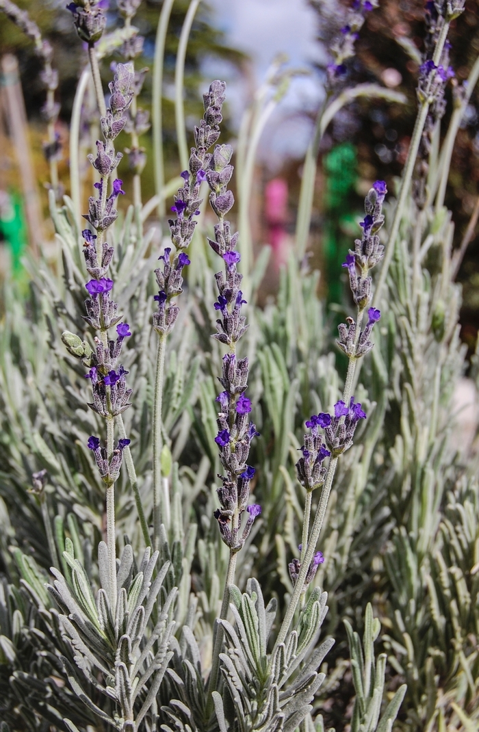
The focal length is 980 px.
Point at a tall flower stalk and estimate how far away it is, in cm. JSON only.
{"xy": [232, 391], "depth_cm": 33.6}
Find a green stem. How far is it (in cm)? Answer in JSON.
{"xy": [321, 504], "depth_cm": 34.1}
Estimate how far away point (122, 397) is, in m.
0.345
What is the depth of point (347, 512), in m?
0.462
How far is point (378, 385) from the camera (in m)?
0.510
